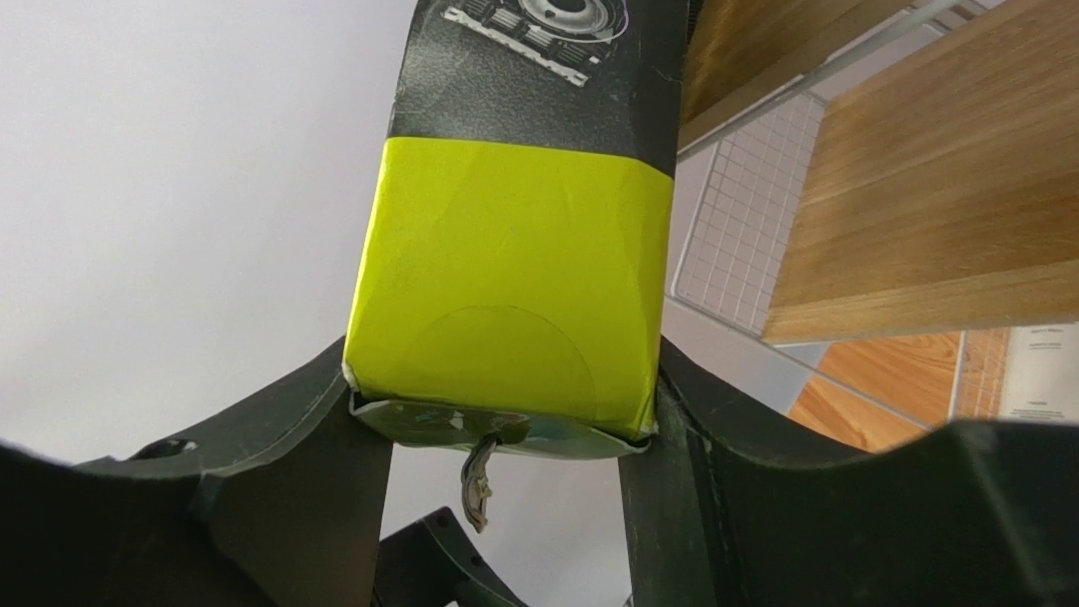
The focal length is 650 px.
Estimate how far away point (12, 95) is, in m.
0.625
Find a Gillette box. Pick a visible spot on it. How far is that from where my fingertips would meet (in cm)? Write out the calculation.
Where the fingertips would meet: pixel (499, 319), depth ≈ 14.9 cm
Gillette box: pixel (503, 335), depth ≈ 9.4 cm
Ahead = object depth - fingertip depth = 9.4 - 14.9 = -5.5 cm
Right of the fingertips ≈ 0.1 cm
Down from the fingertips ≈ -0.4 cm
Straight-line distance = sqrt(ahead^2 + right^2 + down^2) = sqrt((-5.5)^2 + 0.1^2 + (-0.4)^2) = 5.5 cm
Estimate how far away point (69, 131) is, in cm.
64.0
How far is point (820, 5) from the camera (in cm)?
17.3
